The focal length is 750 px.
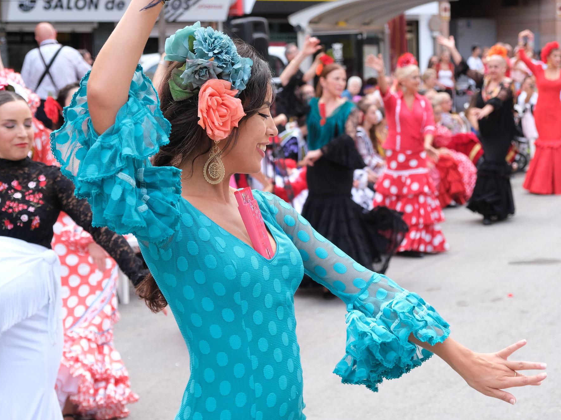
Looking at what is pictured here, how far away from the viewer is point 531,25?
29048mm

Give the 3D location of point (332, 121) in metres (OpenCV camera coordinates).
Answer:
(0.45, -0.77, 6.53)

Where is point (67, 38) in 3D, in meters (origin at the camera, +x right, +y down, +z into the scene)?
(-4.29, -3.45, 15.05)

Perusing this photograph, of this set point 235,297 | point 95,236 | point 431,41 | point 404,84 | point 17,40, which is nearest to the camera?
point 235,297

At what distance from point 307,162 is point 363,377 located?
4559mm

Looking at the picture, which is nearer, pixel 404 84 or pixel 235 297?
pixel 235 297

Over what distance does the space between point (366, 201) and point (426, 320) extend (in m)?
6.76

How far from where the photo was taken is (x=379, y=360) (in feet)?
6.59

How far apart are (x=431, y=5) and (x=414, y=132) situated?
1659cm

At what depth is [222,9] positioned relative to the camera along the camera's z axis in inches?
631

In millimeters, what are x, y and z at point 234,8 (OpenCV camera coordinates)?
(-1067, -4699, 17519)

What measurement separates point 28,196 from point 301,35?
37.9ft

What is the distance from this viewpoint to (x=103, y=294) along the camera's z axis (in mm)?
4308

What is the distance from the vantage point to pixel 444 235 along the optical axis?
8799mm

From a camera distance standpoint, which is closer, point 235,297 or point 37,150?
point 235,297

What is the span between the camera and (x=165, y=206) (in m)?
1.69

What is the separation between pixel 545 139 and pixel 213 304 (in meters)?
10.3

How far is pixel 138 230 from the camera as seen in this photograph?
1.67 metres

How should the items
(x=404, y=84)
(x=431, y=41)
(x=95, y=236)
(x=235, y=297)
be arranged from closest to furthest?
(x=235, y=297) < (x=95, y=236) < (x=404, y=84) < (x=431, y=41)

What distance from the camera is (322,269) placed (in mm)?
2133

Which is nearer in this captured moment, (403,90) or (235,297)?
(235,297)

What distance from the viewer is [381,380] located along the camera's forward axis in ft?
6.89

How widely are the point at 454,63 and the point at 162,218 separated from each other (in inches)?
728
